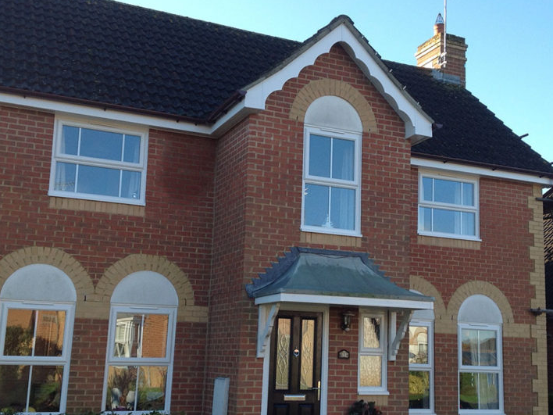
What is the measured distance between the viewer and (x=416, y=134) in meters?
12.1

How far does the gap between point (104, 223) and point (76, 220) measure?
0.42m

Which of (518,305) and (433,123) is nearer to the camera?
(433,123)

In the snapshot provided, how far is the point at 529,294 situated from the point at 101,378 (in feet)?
28.8

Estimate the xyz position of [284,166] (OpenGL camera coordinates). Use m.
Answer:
(0.13, 0.65, -11.26)

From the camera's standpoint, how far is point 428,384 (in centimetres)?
1345

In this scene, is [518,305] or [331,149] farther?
[518,305]

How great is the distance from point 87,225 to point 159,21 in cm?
563

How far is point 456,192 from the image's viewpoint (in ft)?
47.3

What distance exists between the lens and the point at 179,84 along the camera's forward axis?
12868 millimetres

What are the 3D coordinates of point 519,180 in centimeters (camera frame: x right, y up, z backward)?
(514, 58, -1491)

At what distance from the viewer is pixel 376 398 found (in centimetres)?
1110

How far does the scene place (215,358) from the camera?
11.3 m

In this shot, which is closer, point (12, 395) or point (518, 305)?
point (12, 395)

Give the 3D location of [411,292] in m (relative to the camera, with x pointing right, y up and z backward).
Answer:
(2.05, -1.30, -10.76)

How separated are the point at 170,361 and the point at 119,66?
17.2 feet

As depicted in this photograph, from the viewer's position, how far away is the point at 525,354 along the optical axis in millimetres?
14285

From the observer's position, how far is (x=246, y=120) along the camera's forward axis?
11.3 meters

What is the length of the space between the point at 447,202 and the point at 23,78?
821cm

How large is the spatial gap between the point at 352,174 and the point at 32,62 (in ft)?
18.3

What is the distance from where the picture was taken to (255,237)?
35.6 feet
